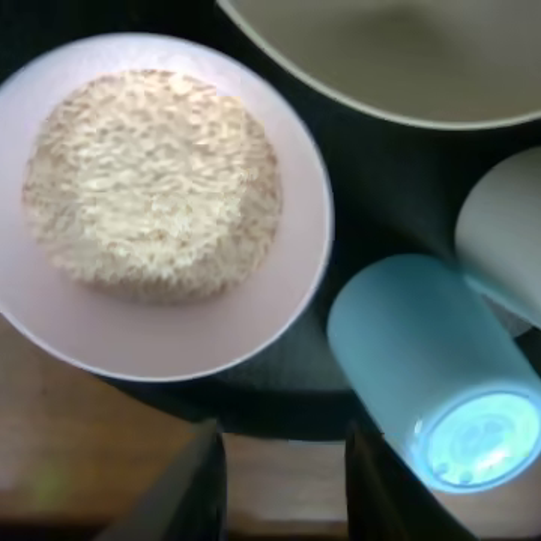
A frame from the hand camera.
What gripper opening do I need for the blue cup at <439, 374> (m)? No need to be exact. approximately 0.06 m
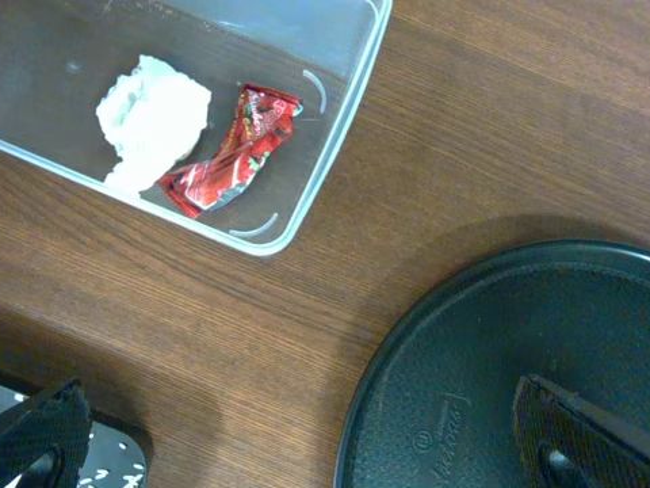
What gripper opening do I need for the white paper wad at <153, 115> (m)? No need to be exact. approximately 0.10 m
